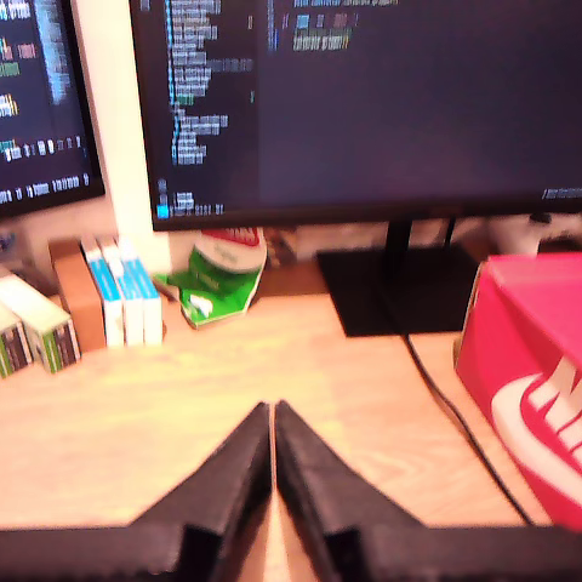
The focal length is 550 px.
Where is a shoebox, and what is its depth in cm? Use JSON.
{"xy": [554, 388], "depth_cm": 36.2}
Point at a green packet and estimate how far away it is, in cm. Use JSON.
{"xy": [216, 285], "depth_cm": 59.8}
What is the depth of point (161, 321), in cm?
57.0
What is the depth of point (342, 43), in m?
0.439
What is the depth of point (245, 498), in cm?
9.0
